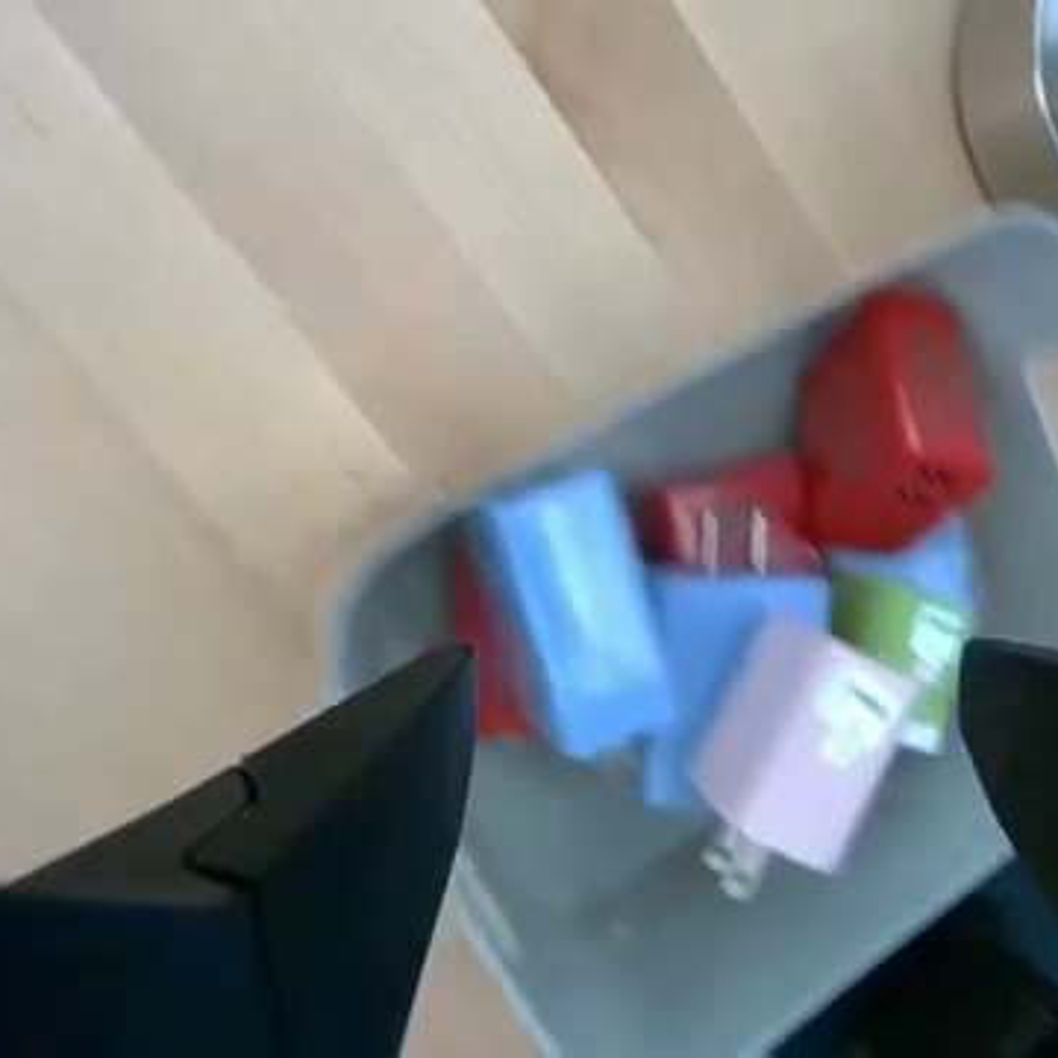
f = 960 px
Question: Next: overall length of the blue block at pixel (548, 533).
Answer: Approximately 6.1 centimeters.

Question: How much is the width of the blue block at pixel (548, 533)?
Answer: Approximately 3.2 centimeters.

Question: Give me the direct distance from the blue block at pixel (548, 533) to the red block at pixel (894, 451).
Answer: Approximately 9.0 centimeters.

